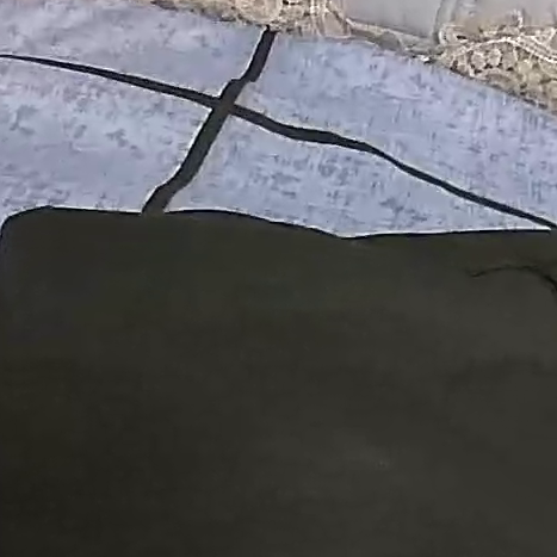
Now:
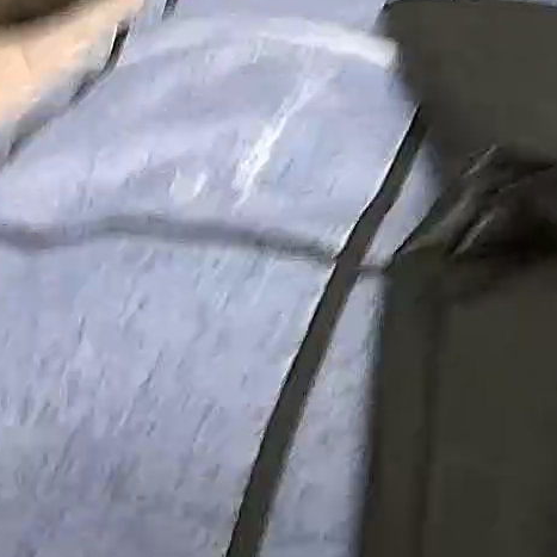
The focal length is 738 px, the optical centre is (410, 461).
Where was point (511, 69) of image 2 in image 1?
[131, 431]
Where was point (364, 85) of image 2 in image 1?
out of view
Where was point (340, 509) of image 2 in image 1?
out of view
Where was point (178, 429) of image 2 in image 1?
out of view
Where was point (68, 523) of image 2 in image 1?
out of view
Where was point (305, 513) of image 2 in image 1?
out of view
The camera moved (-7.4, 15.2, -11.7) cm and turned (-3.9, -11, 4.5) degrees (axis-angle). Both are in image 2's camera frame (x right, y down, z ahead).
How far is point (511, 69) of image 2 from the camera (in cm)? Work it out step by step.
Same point in image 1: (131, 431)
Lens distortion: too large to triangulate
Estimated depth ≈ 27.9 cm
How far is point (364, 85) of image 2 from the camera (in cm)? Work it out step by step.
Same point in image 1: out of view, so can't triangulate
Estimated depth ≈ 28.1 cm
